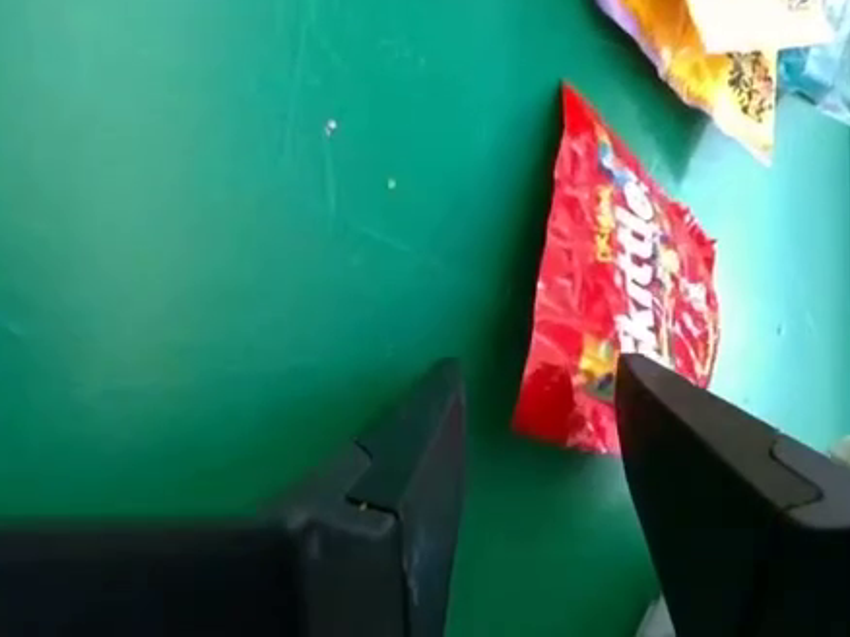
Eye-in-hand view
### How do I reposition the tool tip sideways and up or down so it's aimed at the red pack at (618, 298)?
right: 2.1 centimeters; up: 0.6 centimeters

